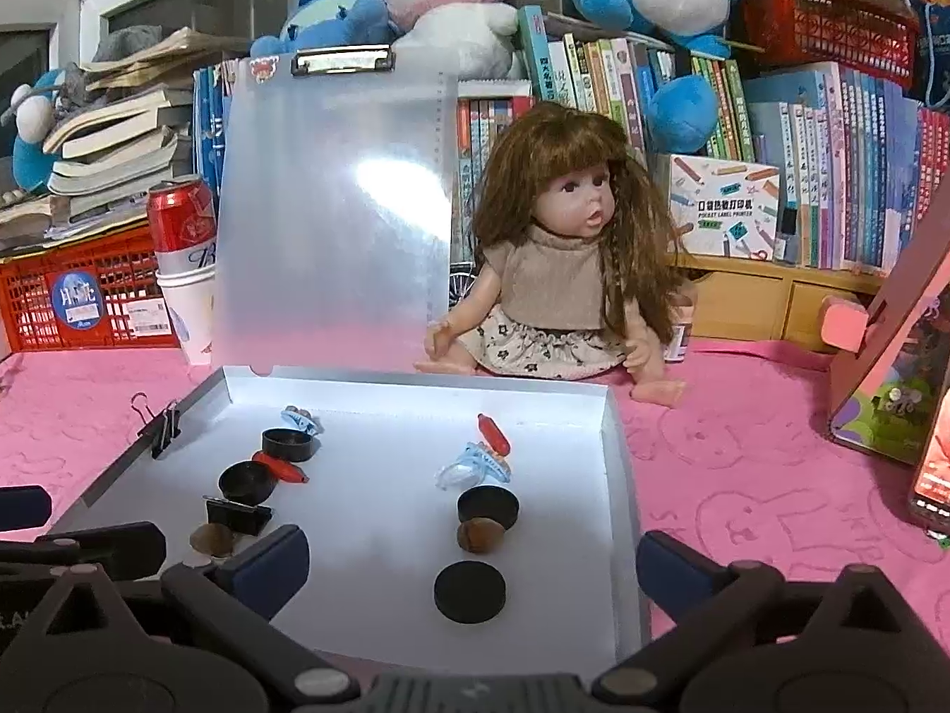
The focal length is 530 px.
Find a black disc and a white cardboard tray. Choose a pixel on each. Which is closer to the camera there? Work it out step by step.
Black disc: at (469, 590), depth ≈ 23.6 cm
White cardboard tray: at (371, 510), depth ≈ 29.2 cm
Comparison: 23.6 < 29.2
Closer to the camera: black disc
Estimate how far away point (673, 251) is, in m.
0.426
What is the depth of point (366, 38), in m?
0.450
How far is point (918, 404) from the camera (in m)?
0.291
